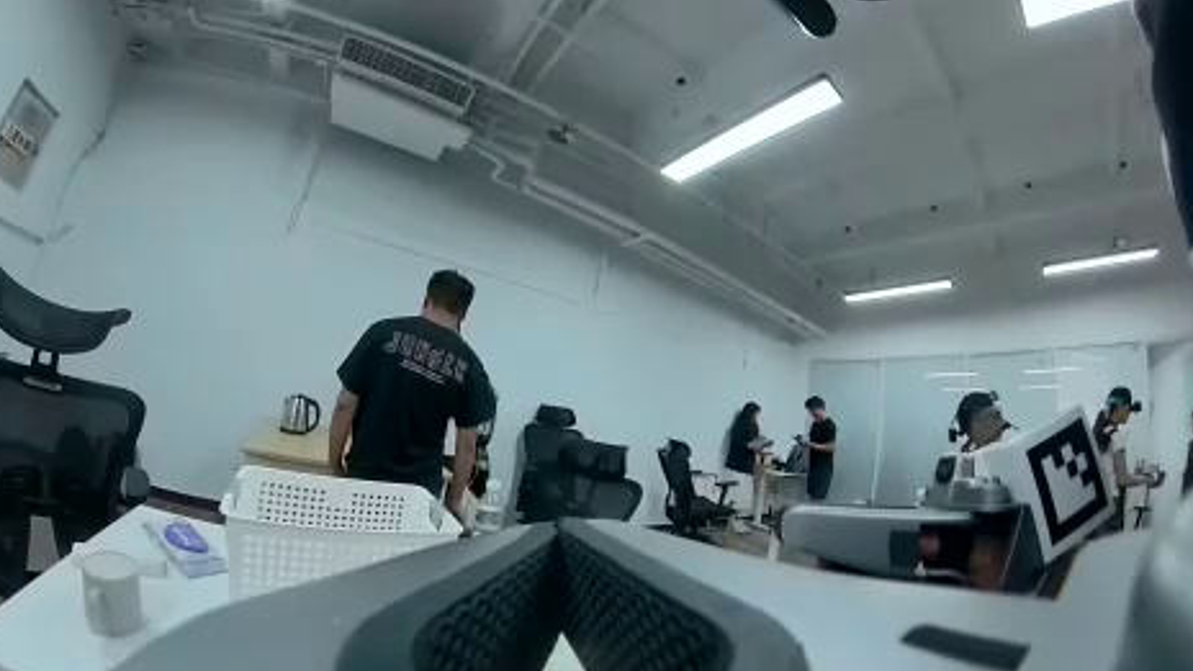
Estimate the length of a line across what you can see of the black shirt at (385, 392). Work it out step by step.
Real size ≈ 44.1 cm
Edge pixels: (343, 363), (445, 432)
Size in the image = sqrt((445 - 343)^2 + (432 - 363)^2) = 123 px
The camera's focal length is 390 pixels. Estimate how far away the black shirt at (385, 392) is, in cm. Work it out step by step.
Depth = focal length * real size / size in the image = 390 * 44.1 / 123 = 139.8 cm
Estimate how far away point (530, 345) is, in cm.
333.5
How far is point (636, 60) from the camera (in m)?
2.510
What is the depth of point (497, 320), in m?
3.215
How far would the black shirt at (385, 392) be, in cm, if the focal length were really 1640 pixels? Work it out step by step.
Depth = focal length * real size / size in the image = 1640 * 44.1 / 123 = 588.0 cm
